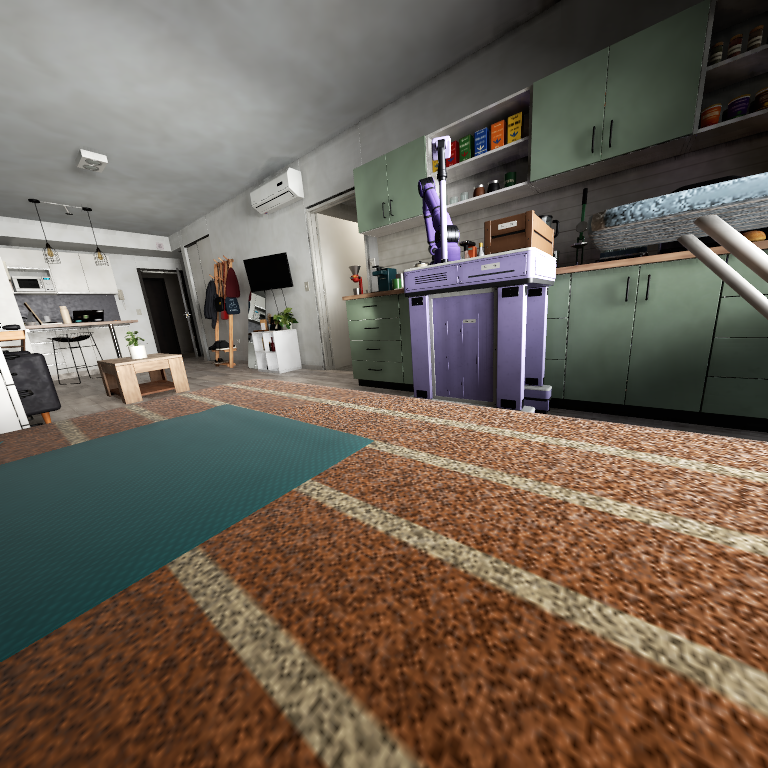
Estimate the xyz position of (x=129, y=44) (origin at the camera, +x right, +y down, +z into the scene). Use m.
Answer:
(-1.708, -2.279, 2.019)

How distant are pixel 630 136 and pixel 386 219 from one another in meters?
1.73

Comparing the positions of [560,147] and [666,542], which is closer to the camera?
[666,542]

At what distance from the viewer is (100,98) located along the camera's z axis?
2460mm

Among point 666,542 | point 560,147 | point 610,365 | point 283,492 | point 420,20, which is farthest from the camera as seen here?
point 420,20

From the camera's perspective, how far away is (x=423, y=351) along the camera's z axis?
5.711 ft

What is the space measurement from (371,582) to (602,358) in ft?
6.76

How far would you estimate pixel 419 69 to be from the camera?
2.42 meters

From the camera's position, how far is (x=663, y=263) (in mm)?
1526

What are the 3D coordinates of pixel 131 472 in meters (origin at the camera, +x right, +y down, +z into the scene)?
(-0.302, 0.106, 0.360)

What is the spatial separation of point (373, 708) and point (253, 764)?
1.89 inches

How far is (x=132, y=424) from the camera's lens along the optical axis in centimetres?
55.3

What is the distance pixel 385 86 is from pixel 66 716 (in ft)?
11.95

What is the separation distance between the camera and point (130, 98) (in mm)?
2485

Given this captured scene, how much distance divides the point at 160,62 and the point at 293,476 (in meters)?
3.41

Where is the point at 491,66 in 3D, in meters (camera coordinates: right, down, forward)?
(0.806, -2.381, 2.255)

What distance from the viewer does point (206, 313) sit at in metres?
5.20

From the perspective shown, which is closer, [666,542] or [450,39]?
[666,542]

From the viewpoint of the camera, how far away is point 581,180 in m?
2.07

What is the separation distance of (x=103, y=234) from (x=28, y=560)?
7.73 m

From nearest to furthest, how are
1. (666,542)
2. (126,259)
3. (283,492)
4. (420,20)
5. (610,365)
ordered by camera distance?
(666,542)
(283,492)
(610,365)
(420,20)
(126,259)

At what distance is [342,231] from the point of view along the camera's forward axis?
412.1cm

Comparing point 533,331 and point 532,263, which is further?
point 533,331
